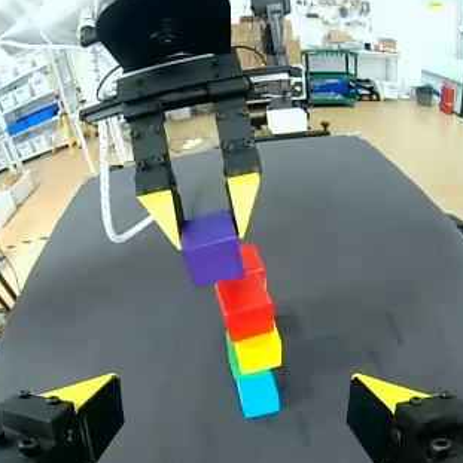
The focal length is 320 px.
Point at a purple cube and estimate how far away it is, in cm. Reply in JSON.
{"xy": [209, 238], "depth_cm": 17.1}
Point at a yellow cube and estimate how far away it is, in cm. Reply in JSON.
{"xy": [258, 353], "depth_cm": 20.3}
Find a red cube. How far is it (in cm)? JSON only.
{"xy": [244, 301], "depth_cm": 19.2}
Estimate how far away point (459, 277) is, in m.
0.332
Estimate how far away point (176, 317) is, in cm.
34.1
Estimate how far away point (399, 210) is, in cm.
44.4
